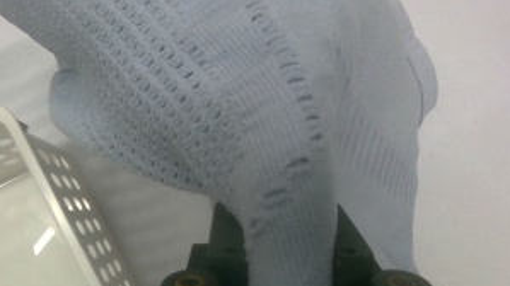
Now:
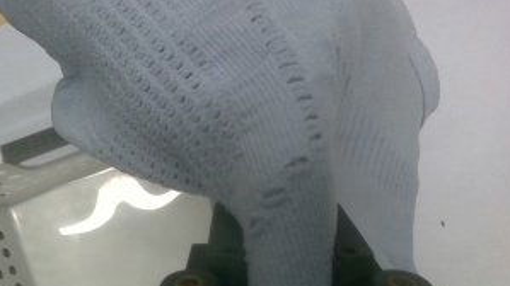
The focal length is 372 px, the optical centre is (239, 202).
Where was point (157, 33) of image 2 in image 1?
moved
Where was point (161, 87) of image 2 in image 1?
moved
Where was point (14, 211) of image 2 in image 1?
out of view
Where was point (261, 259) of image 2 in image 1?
moved
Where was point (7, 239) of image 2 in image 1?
out of view
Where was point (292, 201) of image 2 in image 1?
moved
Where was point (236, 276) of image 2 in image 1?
on the gripper
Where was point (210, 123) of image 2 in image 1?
moved
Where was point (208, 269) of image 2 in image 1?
on the gripper
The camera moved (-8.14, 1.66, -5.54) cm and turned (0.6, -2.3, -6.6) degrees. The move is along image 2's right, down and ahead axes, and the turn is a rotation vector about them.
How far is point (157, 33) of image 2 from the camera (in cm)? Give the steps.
Match in image 1: it moved, so can't triangulate
Depth ≈ 8.6 cm
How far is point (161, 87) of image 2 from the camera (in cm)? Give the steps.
Match in image 1: it moved, so can't triangulate
Depth ≈ 8.6 cm
